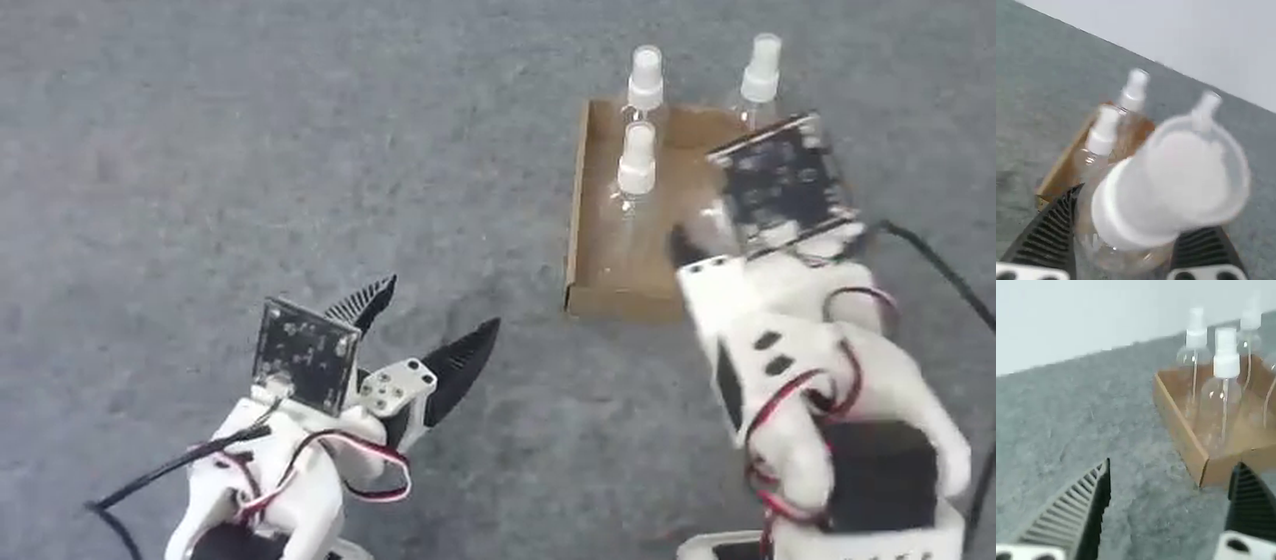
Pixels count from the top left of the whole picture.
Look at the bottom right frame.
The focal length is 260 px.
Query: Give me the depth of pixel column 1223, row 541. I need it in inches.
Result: around 2.9 inches
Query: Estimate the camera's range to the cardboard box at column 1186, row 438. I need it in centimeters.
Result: around 28.7 centimeters
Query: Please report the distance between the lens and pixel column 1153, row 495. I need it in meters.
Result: around 0.287 meters
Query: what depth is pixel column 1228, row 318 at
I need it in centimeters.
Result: around 57.8 centimeters
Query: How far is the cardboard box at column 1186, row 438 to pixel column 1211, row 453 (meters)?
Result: around 0.047 meters
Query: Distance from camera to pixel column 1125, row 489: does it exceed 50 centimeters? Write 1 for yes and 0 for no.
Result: 0
